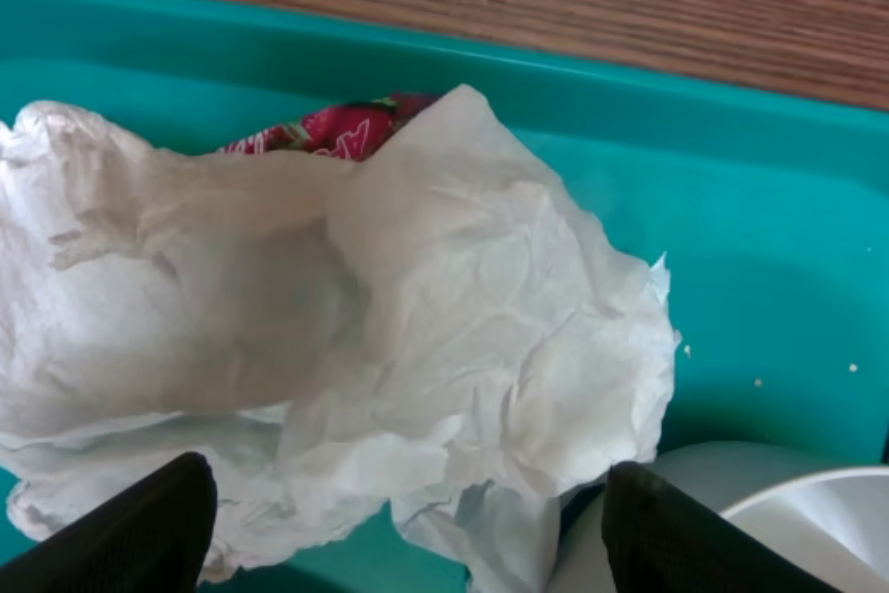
The separation between the fingertips and the teal tray seen at (788,192) measures 12.9 cm.
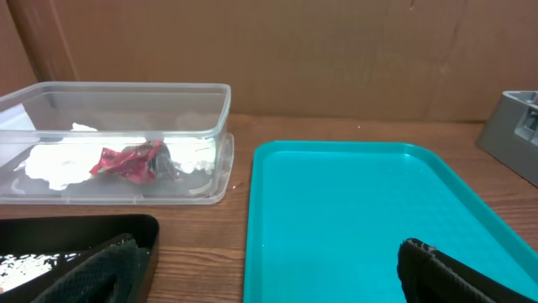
The separation between the fingertips and the teal tray seen at (348,197) measures 29.8 cm.
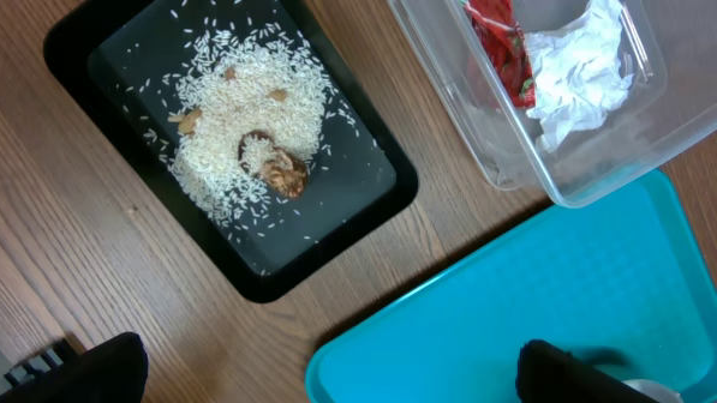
The separation between the fingertips and the black tray seen at (114,46) measures 33.9 cm.
